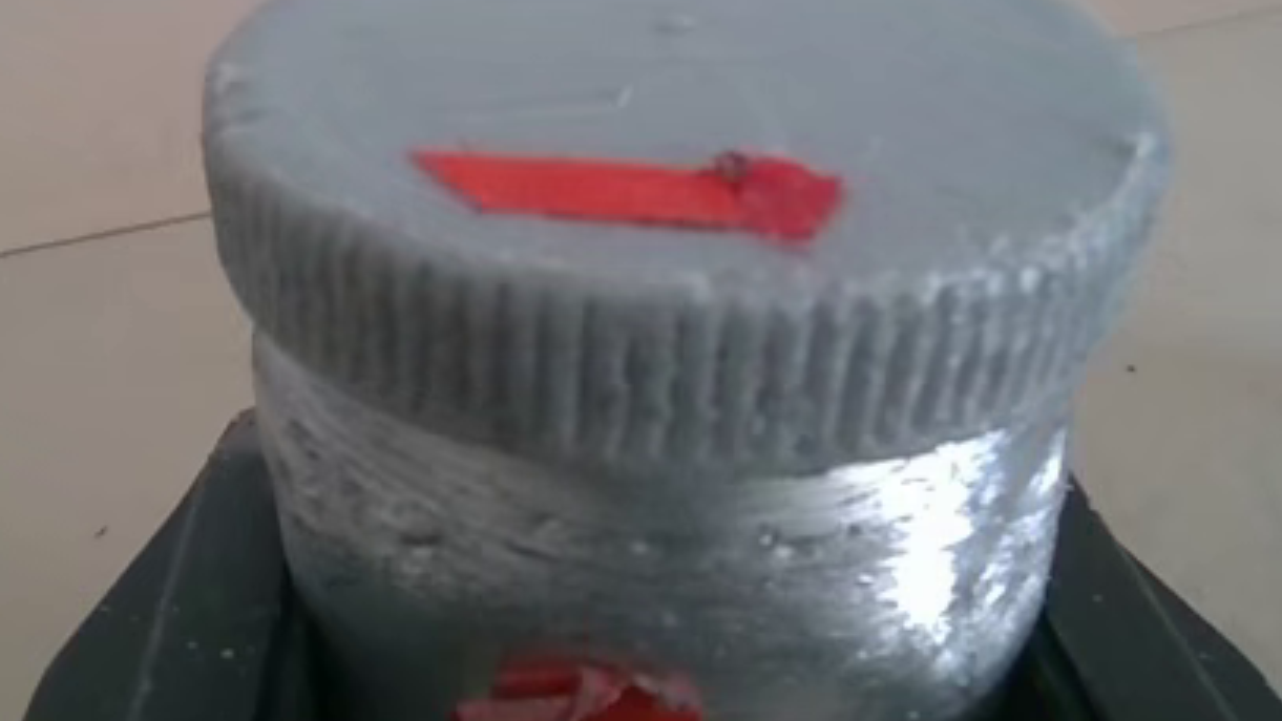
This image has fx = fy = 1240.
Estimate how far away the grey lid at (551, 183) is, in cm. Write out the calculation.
Physical size: about 4.4 cm
Endpoints: (207, 174), (1155, 200)
Size in the image = sqrt((1155 - 207)^2 + (200 - 174)^2) = 948 px
Depth = focal length * physical size / size in the image = 1240 * 4.4 / 948 = 5.8 cm
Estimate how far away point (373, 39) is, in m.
0.066
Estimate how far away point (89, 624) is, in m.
0.067
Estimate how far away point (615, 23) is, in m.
0.067
